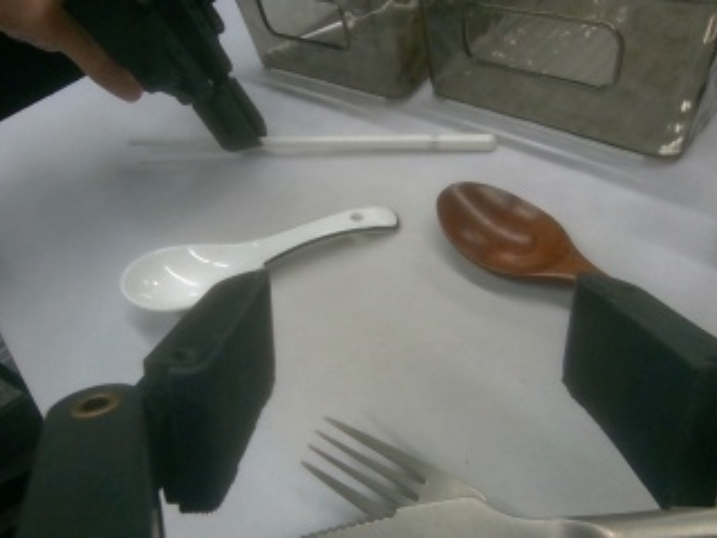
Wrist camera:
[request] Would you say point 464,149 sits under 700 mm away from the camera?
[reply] yep
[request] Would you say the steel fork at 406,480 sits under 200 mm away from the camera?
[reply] yep
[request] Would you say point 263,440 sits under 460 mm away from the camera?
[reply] yep
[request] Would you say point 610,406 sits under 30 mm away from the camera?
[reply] nope
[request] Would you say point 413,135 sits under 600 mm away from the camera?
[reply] yep
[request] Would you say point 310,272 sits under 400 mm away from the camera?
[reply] yep
